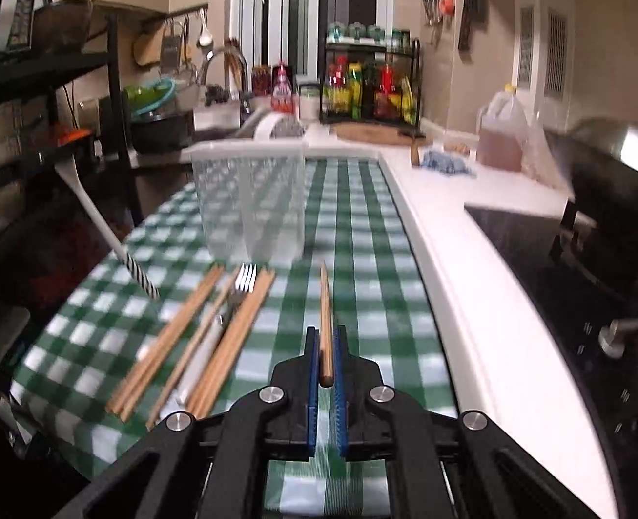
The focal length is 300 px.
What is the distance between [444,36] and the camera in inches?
28.33

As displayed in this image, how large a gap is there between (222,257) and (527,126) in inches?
32.23

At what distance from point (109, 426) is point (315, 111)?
126.9 centimetres

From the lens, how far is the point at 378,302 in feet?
1.107

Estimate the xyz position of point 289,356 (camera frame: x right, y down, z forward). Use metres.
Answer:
(-0.028, 0.092, 0.273)

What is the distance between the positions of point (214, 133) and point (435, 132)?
0.860 metres

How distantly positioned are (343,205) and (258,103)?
35.98 inches

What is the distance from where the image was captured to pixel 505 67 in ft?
2.178

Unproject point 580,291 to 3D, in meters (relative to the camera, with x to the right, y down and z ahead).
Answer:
(0.310, 0.036, 0.253)

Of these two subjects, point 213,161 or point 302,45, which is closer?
point 213,161

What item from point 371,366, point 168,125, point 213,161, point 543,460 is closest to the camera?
point 371,366

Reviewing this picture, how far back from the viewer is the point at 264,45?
1.171 meters

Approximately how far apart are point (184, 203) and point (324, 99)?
0.792m

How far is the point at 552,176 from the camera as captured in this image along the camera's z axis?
2.022 ft

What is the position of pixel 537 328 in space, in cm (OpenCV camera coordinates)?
(20.5, 6.4, 22.2)

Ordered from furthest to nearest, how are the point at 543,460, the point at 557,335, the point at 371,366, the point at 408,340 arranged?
the point at 408,340 > the point at 557,335 > the point at 543,460 > the point at 371,366

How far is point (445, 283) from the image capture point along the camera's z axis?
0.914ft

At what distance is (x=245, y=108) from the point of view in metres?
1.117

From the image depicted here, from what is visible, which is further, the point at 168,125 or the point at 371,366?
the point at 168,125

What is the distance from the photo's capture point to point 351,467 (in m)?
0.181

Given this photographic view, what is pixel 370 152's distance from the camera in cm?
78.6

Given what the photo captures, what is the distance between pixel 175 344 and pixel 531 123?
3.029 feet
